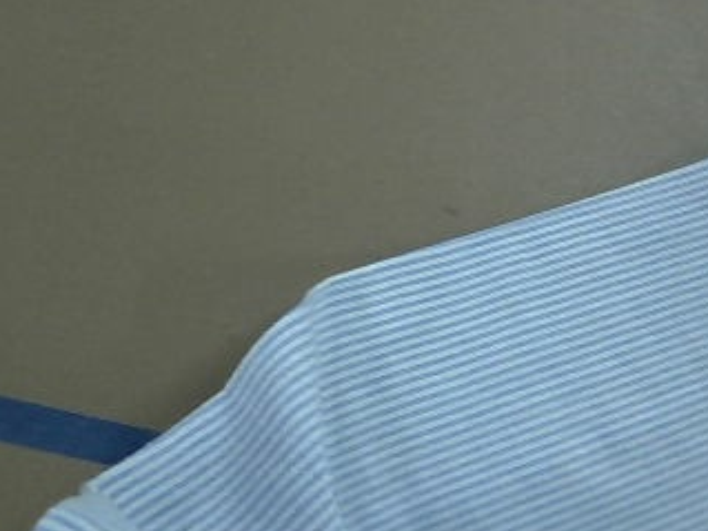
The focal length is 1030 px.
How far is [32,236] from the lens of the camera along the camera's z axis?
0.785 feet

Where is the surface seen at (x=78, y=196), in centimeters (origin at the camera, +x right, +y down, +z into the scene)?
(-6.7, -1.7, 24.6)

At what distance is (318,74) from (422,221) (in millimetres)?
49

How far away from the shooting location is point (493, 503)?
256mm

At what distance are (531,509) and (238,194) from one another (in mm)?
106

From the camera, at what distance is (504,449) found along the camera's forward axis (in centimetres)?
26.1

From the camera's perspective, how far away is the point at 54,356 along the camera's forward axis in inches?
9.13

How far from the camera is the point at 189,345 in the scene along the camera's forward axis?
244 mm

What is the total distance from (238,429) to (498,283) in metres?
0.087

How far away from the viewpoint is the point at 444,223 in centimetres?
27.8

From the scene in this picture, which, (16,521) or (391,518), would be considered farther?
(391,518)

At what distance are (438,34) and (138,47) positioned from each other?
0.087 meters

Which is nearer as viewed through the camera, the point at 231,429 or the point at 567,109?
the point at 231,429

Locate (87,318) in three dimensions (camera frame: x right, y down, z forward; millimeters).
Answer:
(-62, 13, 238)

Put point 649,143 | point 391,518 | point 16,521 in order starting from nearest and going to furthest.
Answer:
point 16,521, point 391,518, point 649,143

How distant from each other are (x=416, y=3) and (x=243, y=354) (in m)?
0.118

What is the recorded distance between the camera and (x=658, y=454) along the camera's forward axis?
27.6cm

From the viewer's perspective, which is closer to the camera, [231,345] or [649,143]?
[231,345]

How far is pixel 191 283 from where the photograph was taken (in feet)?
0.817

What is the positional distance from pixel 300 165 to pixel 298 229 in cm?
1.8

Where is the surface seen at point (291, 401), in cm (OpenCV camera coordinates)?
(-1.4, 3.0, 23.0)

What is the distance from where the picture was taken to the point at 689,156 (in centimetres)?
31.3

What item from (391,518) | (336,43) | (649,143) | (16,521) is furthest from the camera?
(649,143)
